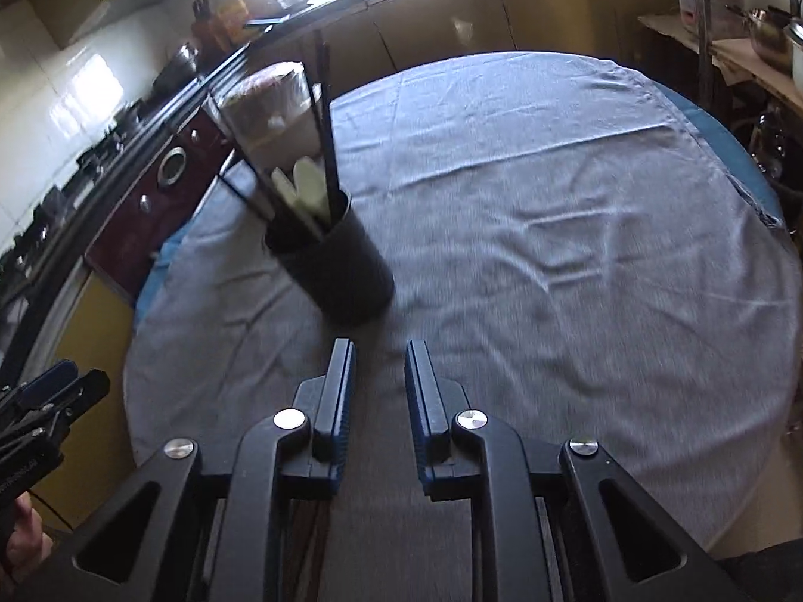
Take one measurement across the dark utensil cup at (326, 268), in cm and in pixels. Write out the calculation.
Physical size ≈ 6.9 cm
Edges: (298, 284), (372, 242)
Size in the image = √((372 - 298)² + (284 - 242)²) = 85 px
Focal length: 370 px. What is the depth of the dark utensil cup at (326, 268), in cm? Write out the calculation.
Distance from the camera = focal length · physical size / size in the image = 370 · 6.9 / 85 = 30.0 cm
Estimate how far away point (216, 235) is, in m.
0.553
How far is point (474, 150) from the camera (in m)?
0.430
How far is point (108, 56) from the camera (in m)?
1.048
